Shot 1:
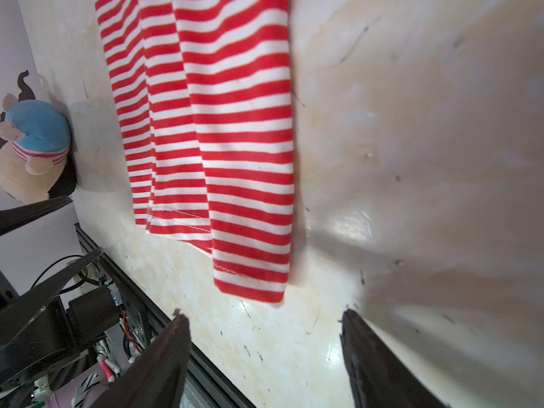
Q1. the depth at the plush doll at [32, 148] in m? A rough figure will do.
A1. ~0.33 m

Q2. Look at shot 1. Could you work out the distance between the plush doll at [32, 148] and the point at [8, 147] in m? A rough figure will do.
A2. ~0.06 m

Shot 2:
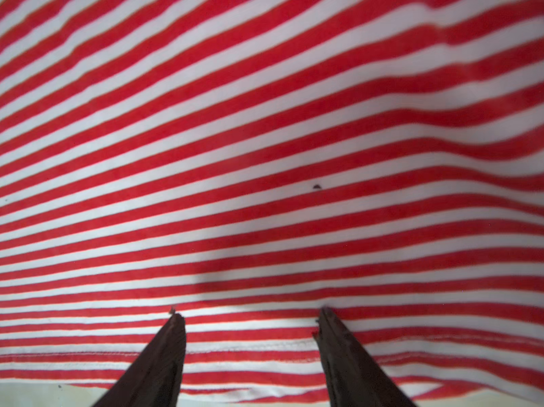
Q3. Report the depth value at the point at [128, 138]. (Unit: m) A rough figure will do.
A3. ~0.09 m

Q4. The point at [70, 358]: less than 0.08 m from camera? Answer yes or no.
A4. no

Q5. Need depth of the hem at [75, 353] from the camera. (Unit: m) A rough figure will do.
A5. ~0.14 m

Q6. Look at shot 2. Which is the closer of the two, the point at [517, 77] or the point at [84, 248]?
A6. the point at [517, 77]

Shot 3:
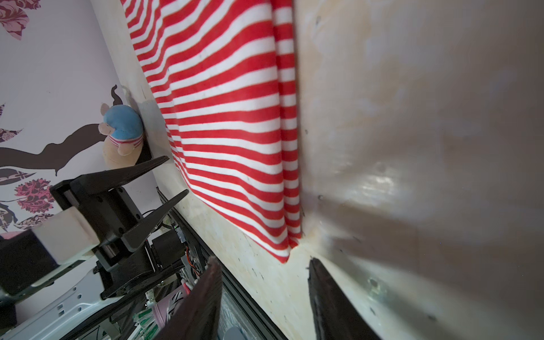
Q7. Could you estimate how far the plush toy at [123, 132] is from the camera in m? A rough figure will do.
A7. ~0.42 m

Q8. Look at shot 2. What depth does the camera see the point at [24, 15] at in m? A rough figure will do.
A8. ~0.09 m

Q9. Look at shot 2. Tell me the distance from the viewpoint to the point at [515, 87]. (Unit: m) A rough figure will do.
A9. ~0.07 m

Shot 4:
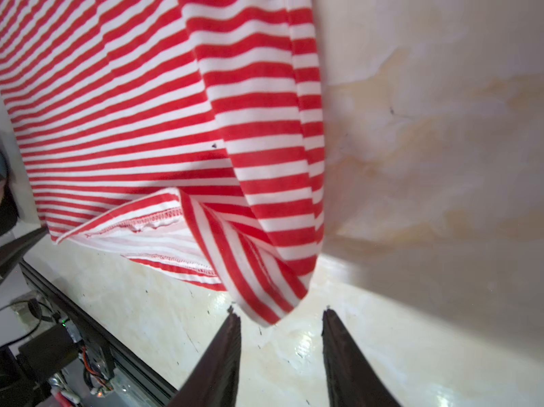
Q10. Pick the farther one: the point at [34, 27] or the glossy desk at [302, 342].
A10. the point at [34, 27]

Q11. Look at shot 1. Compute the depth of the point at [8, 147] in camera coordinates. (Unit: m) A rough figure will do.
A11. ~0.35 m

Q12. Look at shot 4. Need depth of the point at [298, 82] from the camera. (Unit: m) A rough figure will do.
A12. ~0.08 m

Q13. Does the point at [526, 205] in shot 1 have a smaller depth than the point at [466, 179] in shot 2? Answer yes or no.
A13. yes

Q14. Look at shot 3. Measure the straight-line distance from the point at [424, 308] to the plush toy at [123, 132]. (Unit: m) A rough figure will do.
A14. ~0.52 m

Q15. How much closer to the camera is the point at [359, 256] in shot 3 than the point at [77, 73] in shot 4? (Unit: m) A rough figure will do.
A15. 0.08 m

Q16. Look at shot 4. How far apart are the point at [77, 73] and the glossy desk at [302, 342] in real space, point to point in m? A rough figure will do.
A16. ~0.23 m

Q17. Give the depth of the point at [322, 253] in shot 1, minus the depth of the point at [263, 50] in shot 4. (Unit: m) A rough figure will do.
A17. 0.03 m

